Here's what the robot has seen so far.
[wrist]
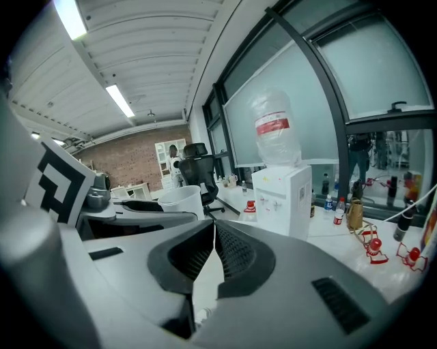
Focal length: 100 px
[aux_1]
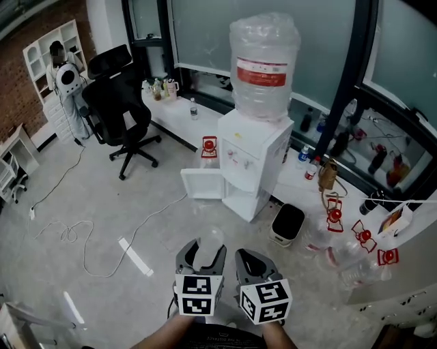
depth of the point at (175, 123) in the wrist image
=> About 317 cm.
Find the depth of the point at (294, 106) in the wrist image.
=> It's 76 cm away.
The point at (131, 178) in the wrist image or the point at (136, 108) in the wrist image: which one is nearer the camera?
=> The point at (136, 108) in the wrist image.
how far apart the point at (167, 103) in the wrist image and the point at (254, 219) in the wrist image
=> approx 333 cm
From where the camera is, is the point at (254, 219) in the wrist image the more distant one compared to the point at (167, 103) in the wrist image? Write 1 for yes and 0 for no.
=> 0
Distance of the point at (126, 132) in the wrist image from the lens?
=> I'd say 260 cm.
